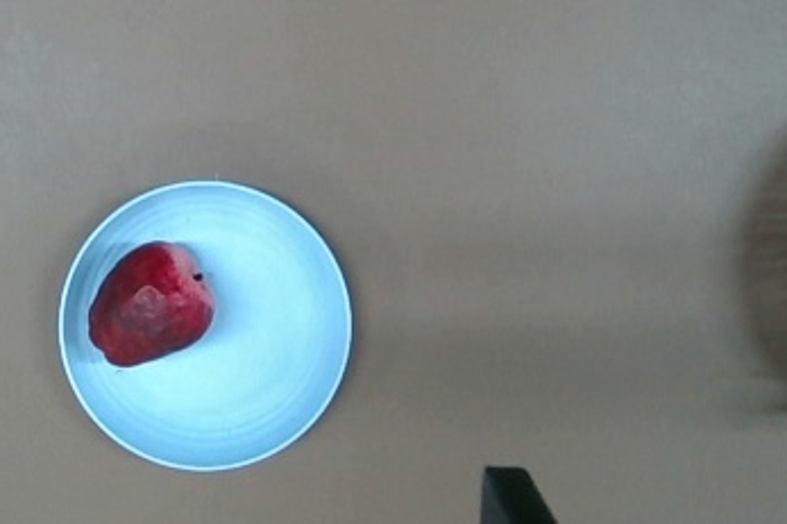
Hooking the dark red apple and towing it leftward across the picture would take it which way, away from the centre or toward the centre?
Away from the centre.
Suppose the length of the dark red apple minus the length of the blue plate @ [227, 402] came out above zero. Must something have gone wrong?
Yes.
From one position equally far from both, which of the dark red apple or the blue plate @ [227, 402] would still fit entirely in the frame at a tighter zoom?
The dark red apple.
